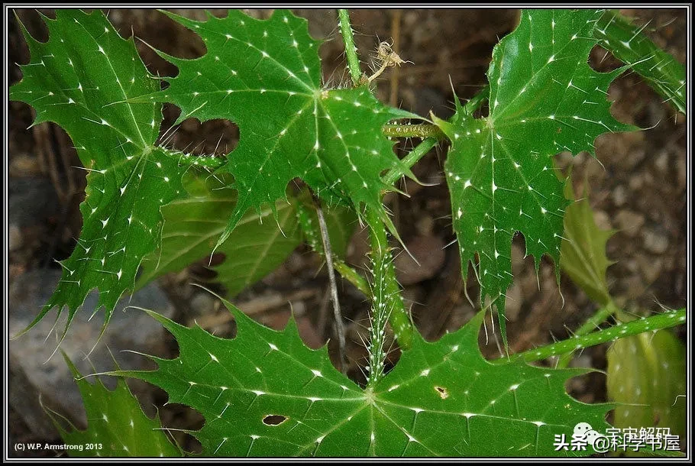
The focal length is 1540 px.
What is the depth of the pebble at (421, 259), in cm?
63.6
